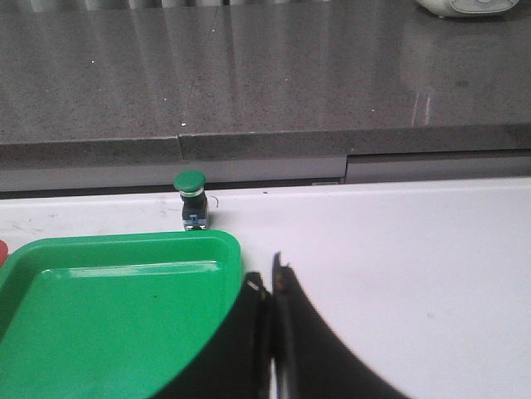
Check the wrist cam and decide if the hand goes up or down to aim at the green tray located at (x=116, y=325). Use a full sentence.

Aiming the end effector at the green tray requires, in the camera image, a move down.

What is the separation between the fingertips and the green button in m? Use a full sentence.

The separation between the fingertips and the green button measures 0.384 metres.

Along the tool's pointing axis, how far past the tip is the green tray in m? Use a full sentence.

Only counting the approach direction, the green tray is forward of the fingertip plane by 0.244 metres.

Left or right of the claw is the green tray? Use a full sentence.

With respect to the fingers, the green tray is located on the left.

